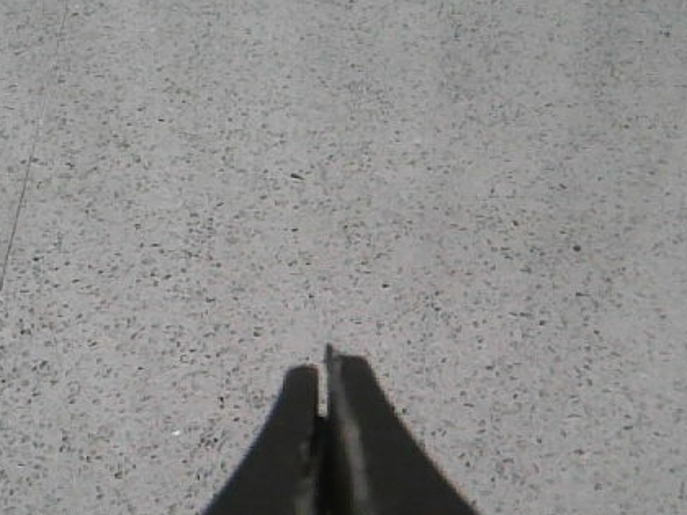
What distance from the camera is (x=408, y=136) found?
38.8 cm

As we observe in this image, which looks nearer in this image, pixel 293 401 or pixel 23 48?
pixel 293 401

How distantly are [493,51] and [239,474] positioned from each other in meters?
0.39

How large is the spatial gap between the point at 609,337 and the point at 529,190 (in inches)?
3.20

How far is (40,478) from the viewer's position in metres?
0.27

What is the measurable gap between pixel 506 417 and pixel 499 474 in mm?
22

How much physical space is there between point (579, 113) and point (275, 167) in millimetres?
155

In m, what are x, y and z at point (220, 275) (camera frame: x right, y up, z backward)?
(-0.051, -0.007, -0.329)

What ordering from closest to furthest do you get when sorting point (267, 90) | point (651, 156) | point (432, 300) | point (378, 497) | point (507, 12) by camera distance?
point (378, 497)
point (432, 300)
point (651, 156)
point (267, 90)
point (507, 12)

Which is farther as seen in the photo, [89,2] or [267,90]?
[89,2]

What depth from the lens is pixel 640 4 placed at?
0.47 m

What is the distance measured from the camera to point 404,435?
0.09m

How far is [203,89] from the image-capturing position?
41.0 cm

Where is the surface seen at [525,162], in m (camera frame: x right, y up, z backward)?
(0.085, 0.044, -0.377)

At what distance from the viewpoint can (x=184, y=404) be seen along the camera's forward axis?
0.29m

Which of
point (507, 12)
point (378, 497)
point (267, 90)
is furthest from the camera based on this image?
point (507, 12)

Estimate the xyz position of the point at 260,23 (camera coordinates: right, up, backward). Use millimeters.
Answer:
(-47, 133, -450)

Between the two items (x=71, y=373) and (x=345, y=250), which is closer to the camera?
(x=71, y=373)

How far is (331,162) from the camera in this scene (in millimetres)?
375

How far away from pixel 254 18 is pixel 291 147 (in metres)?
0.11

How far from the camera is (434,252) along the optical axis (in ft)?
1.11

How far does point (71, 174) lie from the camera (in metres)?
0.37

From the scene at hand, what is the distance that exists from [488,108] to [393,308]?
0.14 meters
